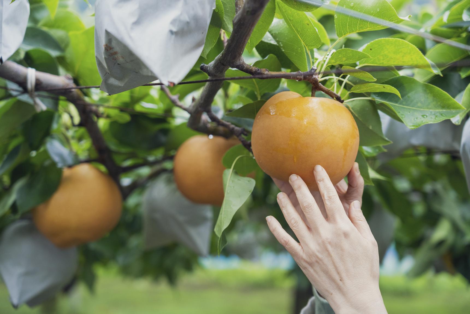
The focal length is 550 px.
the green leaf at (232, 197) real-world length: 10.1 cm
the ripe golden pear at (304, 137) - width: 9.9 cm
the green leaf at (232, 197) observed depth: 54.2 cm
